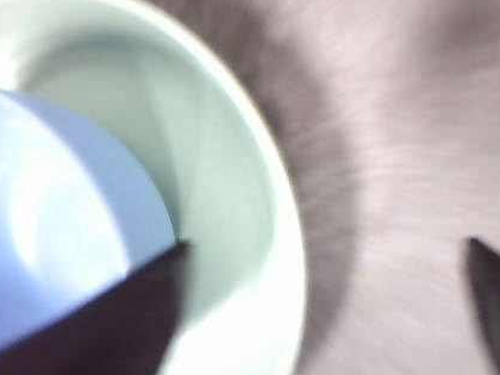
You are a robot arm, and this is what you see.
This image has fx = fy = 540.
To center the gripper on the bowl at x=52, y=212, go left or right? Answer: left
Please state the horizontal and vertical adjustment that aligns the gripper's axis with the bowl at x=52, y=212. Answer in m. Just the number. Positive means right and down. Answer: -0.112, 0.040
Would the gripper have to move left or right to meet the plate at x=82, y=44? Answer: left
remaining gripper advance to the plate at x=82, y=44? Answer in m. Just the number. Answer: 0.112
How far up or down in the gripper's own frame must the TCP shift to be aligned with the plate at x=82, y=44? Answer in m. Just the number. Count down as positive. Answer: -0.024
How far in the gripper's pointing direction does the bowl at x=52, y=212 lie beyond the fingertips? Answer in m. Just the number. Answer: 0.089
